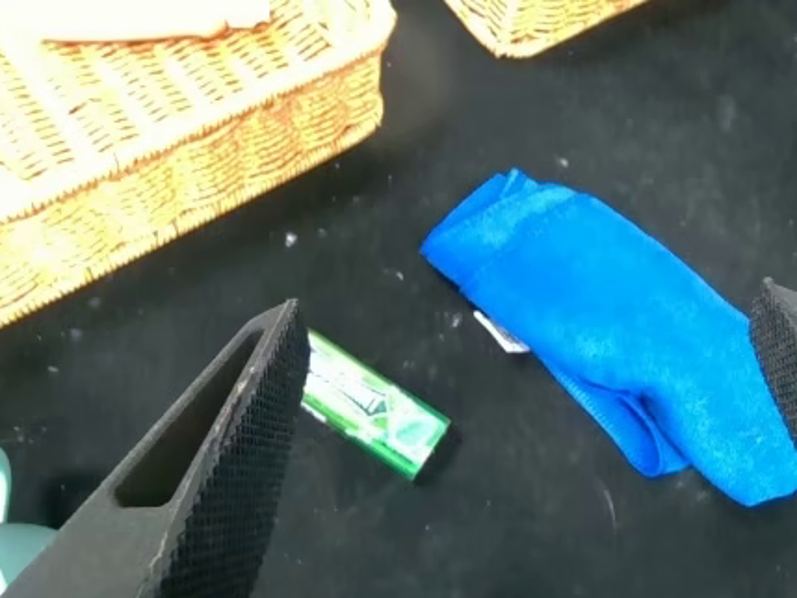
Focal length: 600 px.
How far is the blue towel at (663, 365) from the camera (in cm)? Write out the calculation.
Real size ~ 19.8 cm
Endpoints: (483, 186), (790, 491)
Size in the image = sqrt((790 - 483)**2 + (491 - 186)**2) = 433 px
Distance from the camera = focal length * real size / size in the image = 600 * 19.8 / 433 = 27.4 cm
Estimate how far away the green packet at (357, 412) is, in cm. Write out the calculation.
Real size ~ 2.8 cm
Endpoints: (343, 434), (380, 378)
Size in the image = sqrt((380 - 343)**2 + (434 - 378)**2) = 67 px
Distance from the camera = focal length * real size / size in the image = 600 * 2.8 / 67 = 25.1 cm
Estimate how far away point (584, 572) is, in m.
0.27
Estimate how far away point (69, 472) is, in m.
0.24
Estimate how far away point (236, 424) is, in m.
0.09
